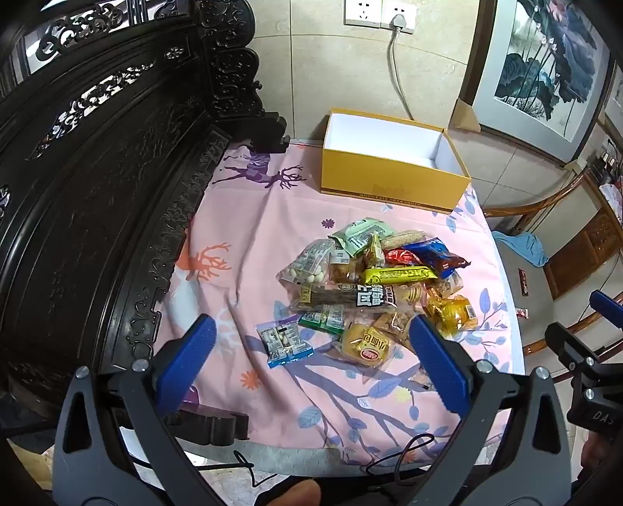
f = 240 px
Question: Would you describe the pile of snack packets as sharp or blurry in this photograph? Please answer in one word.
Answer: Sharp

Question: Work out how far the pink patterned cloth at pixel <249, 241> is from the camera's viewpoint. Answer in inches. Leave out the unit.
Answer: 18.0

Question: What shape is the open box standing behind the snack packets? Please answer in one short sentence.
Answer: The box is rectangular.

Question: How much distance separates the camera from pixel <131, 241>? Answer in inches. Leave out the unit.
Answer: 11.9

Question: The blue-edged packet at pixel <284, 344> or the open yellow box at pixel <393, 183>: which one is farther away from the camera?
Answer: open yellow box

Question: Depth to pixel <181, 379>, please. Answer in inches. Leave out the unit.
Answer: 2.9

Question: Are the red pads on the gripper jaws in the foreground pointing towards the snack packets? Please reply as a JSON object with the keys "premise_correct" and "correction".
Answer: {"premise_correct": false, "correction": "The pads on the gripper jaws are blue, not red."}

